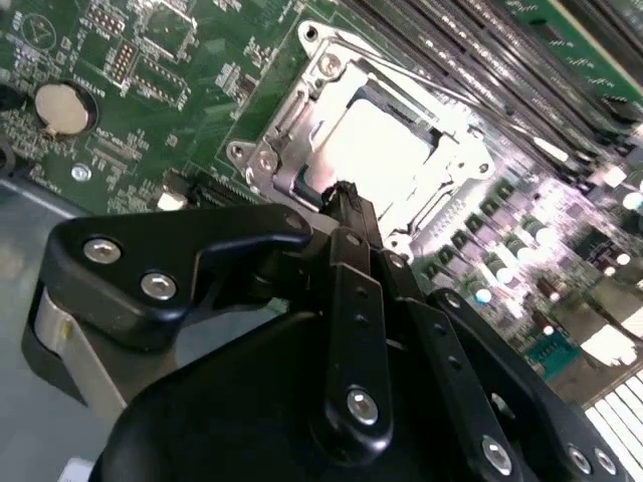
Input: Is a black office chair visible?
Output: no
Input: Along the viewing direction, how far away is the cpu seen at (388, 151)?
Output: Looks like 167 mm.
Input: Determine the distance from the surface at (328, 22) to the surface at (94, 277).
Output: 129 mm or so.
